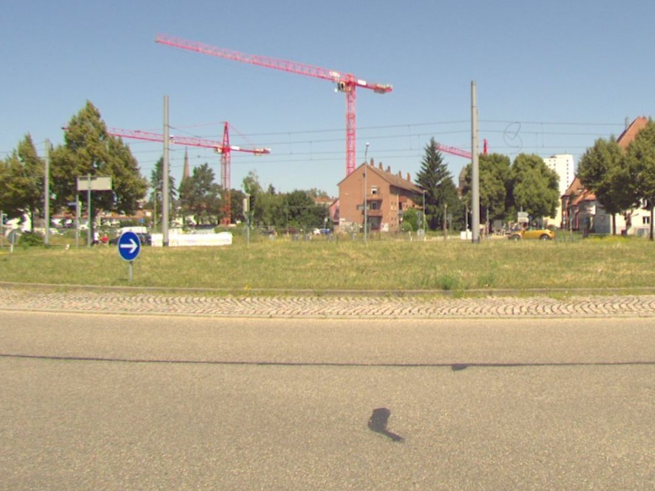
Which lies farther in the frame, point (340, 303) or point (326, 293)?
point (326, 293)

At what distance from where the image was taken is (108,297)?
13103 mm

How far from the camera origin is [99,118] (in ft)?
249

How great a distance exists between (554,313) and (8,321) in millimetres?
8092

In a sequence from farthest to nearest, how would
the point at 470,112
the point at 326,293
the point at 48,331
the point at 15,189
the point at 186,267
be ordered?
the point at 15,189 > the point at 470,112 > the point at 186,267 > the point at 326,293 > the point at 48,331

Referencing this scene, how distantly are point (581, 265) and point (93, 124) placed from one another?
67.6 meters

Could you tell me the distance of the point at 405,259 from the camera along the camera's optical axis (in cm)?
1880

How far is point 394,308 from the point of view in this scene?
10.4 m

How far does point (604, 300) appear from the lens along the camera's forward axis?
10.6m

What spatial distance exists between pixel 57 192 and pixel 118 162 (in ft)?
22.2

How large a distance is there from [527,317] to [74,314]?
7.02 metres

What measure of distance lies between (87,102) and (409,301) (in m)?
72.0

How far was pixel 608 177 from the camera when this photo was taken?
65.6 m

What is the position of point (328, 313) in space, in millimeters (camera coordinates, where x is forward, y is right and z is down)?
(10250, 33, 981)

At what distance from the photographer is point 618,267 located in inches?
602

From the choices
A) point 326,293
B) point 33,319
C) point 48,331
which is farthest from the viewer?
point 326,293

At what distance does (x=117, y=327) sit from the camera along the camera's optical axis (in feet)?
32.5

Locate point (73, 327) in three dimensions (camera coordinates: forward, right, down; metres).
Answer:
(9.78, -3.38, 1.07)

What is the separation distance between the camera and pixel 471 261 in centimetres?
1791

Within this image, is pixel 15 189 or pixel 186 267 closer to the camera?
pixel 186 267

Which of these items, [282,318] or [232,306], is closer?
[282,318]

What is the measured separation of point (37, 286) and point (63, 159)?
204ft

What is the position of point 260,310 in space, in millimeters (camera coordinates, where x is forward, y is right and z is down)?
(10688, -1005, 955)
